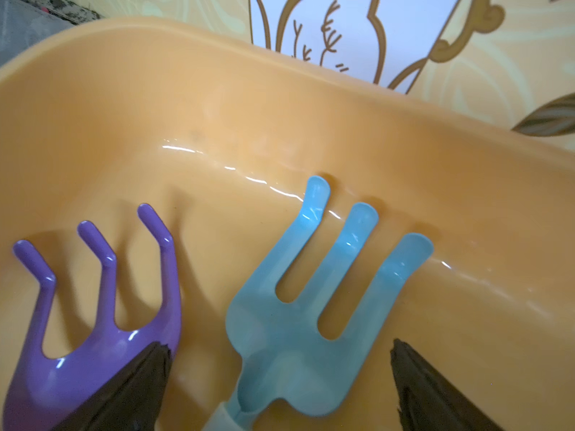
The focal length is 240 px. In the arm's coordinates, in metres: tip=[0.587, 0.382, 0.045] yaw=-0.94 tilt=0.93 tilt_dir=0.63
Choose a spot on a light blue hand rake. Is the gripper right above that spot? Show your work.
Light blue hand rake: pixel (300, 367)
Going straight down, the gripper lands at: (271, 354)
Error right in the image: about 0.014 m
Error up in the image: about -0.005 m
Image right, in the arm's axes = (cos(yaw), sin(yaw)) = (cos(-0.94), sin(-0.94)) = (0.590, -0.808)
Image up, in the arm's axes = (-sin(yaw), cos(yaw)) = (0.808, 0.590)
Move = error right * image right + error up * image up = 0.014 * (0.590, -0.808) + (-0.005) * (0.808, 0.590) = (0.004, -0.014) m
Target = tip + move = (0.587, 0.382) + (0.004, -0.014) = (0.591, 0.368) m
Distance to move = sqrt(0.004^2 + (-0.014)^2) = 0.015 m
Lined up (within 0.02 m)? 0.015 < 0.02, so yes
